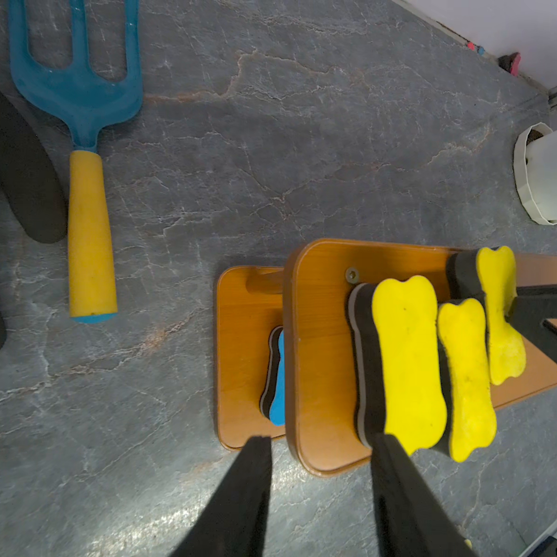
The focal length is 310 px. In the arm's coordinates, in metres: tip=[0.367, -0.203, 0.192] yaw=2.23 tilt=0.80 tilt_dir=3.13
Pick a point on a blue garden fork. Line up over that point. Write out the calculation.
Blue garden fork: at (91, 103)
Spot straight below the gripper: (316, 451)
Gap right in the image: about -0.076 m
Gap up in the image: about 0.170 m
Image right, in the arm's axes = (cos(yaw), sin(yaw)) = (cos(2.23), sin(2.23)) = (-0.612, 0.790)
Image up, in the arm's axes = (-sin(yaw), cos(yaw)) = (-0.790, -0.612)
Move = gap right * image right + gap up * image up = -0.076 * (-0.612, 0.790) + 0.170 * (-0.790, -0.612) = (-0.088, -0.164) m
Goal = tip + move = (0.367, -0.203) + (-0.088, -0.164) = (0.279, -0.367) m
Length of the move = sqrt((-0.088)^2 + (-0.164)^2) = 0.186 m
Lined up already (within 0.02 m)? 0.186 >= 0.02, so no
